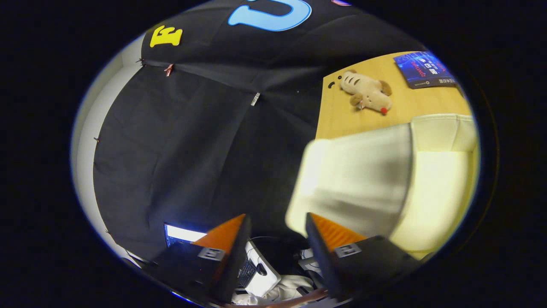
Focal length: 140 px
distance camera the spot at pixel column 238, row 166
82 centimeters
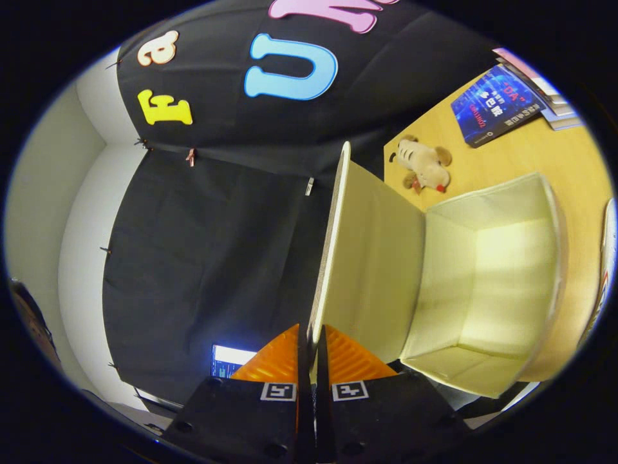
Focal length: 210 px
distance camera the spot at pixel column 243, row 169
115 centimeters
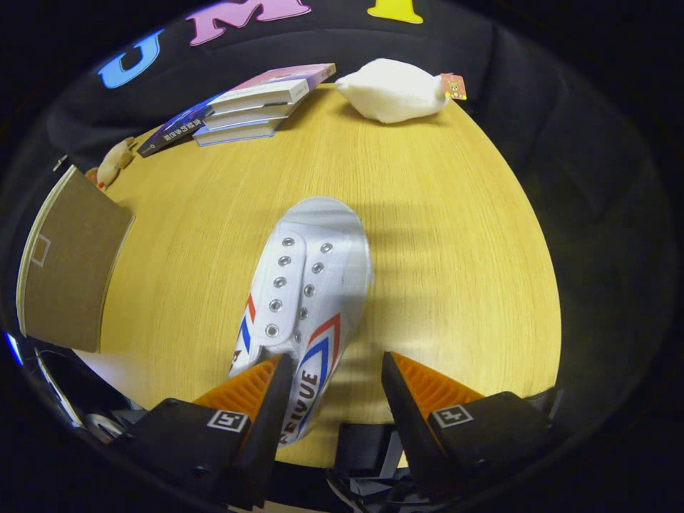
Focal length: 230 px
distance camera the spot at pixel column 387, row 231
22 centimeters
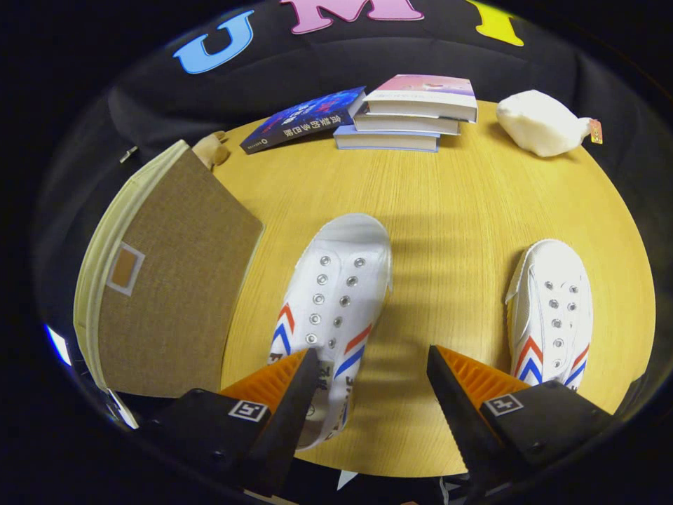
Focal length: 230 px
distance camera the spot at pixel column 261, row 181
38 centimeters
